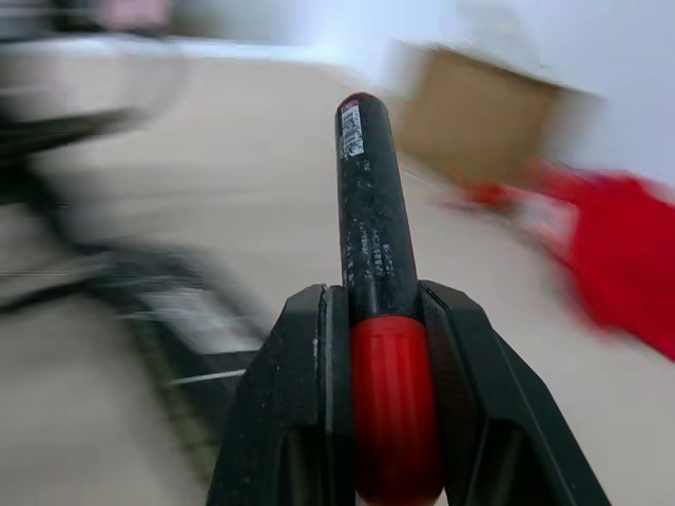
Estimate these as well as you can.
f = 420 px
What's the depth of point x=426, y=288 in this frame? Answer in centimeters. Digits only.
8.9
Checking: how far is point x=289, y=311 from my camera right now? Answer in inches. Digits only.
3.0
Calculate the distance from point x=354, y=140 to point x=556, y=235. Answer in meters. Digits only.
0.437
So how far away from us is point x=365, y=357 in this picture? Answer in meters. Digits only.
0.075
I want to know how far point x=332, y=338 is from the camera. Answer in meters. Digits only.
0.070
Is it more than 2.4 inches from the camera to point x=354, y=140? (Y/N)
Y
